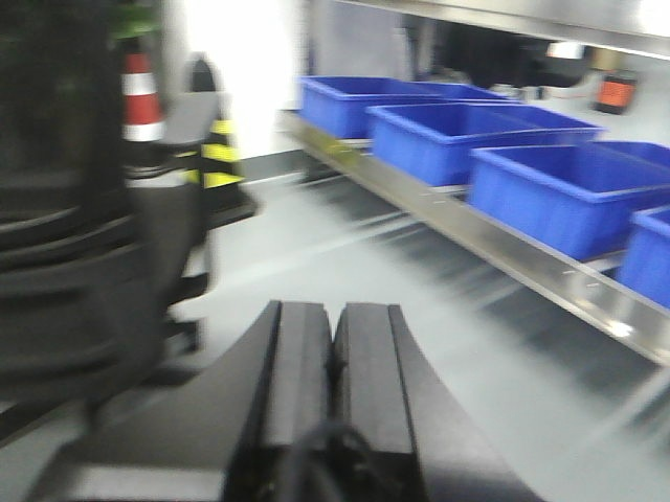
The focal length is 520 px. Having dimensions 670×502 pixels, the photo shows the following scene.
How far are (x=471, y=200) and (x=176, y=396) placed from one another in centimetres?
145.9

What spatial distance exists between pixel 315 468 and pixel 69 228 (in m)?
0.807

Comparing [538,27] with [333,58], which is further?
[333,58]

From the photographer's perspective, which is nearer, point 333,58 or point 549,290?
point 549,290

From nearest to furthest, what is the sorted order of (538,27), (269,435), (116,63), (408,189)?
1. (269,435)
2. (116,63)
3. (538,27)
4. (408,189)

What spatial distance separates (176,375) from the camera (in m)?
1.247

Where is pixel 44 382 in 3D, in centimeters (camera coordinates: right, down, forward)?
(-40.6, 22.9, 77.0)

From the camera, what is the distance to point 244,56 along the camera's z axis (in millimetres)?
2137

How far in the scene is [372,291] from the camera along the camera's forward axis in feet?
5.442

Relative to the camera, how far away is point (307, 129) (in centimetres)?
204.1

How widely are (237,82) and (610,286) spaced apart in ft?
5.259

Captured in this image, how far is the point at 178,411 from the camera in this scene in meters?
0.078

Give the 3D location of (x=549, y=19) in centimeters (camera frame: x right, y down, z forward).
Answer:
(49.2, -44.9, 113.7)

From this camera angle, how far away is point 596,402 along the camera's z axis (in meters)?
1.272

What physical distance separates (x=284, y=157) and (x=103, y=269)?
163.1 cm

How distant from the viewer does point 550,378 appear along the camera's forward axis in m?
1.339

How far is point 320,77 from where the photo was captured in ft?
6.958
